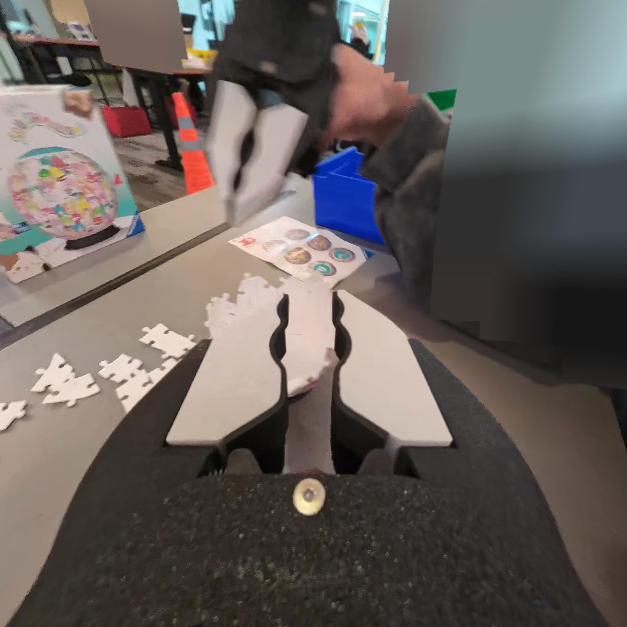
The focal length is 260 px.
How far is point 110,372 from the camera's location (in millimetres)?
261

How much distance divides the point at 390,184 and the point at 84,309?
0.387 metres

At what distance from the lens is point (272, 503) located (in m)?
0.048

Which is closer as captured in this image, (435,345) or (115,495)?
(115,495)

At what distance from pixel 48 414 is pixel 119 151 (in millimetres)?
3728

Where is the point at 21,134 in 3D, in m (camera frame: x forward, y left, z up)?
(0.301, 0.334, 0.205)

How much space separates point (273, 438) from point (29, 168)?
0.462 metres

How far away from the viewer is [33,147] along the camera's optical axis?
0.313m

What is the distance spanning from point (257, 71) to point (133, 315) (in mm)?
286

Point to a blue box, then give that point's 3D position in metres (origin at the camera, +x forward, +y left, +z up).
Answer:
(342, 197), at (0.462, -0.051, 0.205)

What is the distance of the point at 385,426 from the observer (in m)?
0.065

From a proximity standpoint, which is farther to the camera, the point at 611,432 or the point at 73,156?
the point at 73,156

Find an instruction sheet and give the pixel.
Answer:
(305, 251)

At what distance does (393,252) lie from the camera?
33.4 centimetres

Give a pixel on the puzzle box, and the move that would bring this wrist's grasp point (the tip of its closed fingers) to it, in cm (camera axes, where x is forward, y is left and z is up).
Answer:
[61,190], offset (20.6, 33.4, 15.4)

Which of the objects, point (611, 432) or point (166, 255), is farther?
point (166, 255)

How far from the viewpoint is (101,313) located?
0.319m

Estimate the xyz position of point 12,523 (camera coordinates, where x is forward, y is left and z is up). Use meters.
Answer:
(0.178, 0.204, -0.142)

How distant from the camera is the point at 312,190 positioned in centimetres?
66.1

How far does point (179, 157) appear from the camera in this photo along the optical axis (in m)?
2.499
